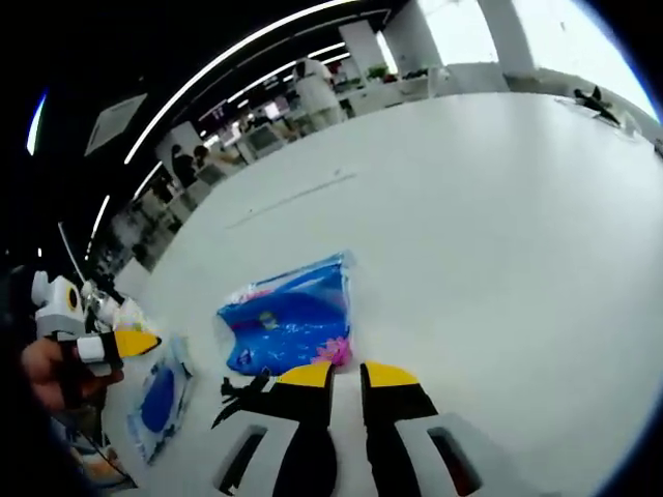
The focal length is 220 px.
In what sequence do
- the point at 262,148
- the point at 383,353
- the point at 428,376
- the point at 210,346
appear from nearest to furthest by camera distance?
1. the point at 428,376
2. the point at 383,353
3. the point at 210,346
4. the point at 262,148

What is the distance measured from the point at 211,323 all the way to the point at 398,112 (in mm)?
781

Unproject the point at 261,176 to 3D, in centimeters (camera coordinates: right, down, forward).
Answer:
(-25.5, -25.9, 62.6)

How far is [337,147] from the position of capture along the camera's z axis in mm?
512

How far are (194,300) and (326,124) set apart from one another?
274.5 cm

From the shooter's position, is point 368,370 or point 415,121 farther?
point 415,121

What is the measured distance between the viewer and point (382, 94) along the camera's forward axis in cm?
240.8

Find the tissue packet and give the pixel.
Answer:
[162, 399]

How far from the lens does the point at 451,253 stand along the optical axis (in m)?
0.17

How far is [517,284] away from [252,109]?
363.4 cm

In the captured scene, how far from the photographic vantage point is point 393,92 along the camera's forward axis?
2406 mm

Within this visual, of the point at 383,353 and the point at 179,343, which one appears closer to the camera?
the point at 383,353

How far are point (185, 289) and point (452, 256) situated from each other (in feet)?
1.39

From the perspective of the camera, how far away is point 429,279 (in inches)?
6.55

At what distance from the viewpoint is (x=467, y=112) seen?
1.379ft

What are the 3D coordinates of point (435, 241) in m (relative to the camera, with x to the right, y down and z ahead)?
(0.086, -0.015, 0.189)

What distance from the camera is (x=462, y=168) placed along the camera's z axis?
0.827 feet

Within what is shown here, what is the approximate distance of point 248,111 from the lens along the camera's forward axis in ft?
8.37
